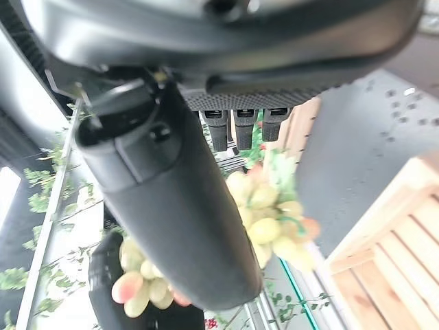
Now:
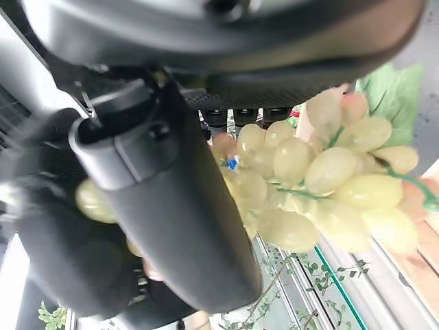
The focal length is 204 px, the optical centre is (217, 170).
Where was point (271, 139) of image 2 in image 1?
hidden
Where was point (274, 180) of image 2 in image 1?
hidden
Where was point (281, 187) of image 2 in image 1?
hidden
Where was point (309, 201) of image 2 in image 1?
hidden
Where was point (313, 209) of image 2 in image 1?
hidden
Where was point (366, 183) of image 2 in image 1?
hidden
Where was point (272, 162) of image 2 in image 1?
hidden
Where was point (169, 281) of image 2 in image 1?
on the gripper
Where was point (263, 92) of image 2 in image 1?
on the gripper
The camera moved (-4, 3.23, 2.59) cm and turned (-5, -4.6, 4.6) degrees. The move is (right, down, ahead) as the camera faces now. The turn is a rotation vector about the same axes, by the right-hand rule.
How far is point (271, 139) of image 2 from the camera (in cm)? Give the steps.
In image 1: hidden, so can't triangulate
Depth by eye ≈ 12.0 cm
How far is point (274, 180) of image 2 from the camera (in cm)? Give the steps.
In image 1: hidden, so can't triangulate
Depth by eye ≈ 11.4 cm
